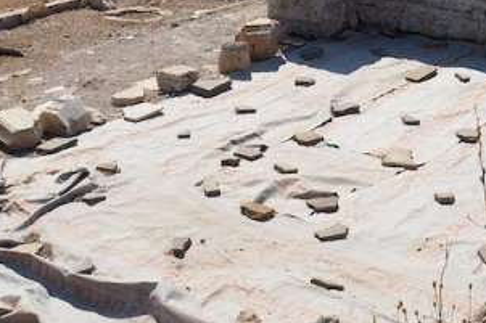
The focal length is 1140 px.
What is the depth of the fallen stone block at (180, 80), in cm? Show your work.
Opposite edges: (156, 83), (199, 74)
Real size ≈ 34.1 cm
Size in pixels = √((199 - 156)² + (83 - 74)²) = 44 px
Depth = focal length · real size / size in pixels = 1140 · 34.1 / 44 = 883.5 cm
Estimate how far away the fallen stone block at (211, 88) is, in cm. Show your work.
Opposite edges: (191, 91), (232, 83)
Real size ≈ 32.9 cm
Size in pixels = √((232 - 191)² + (91 - 83)²) = 42 px
Depth = focal length · real size / size in pixels = 1140 · 32.9 / 42 = 893.0 cm
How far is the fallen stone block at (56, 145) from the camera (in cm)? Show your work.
Opposite edges: (34, 150), (78, 141)
Real size ≈ 30.8 cm
Size in pixels = √((78 - 34)² + (150 - 141)²) = 45 px
Depth = focal length · real size / size in pixels = 1140 · 30.8 / 45 = 780.3 cm
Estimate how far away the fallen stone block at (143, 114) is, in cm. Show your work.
Opposite edges: (122, 117), (163, 107)
Real size ≈ 30.2 cm
Size in pixels = √((163 - 122)² + (117 - 107)²) = 42 px
Depth = focal length · real size / size in pixels = 1140 · 30.2 / 42 = 819.7 cm
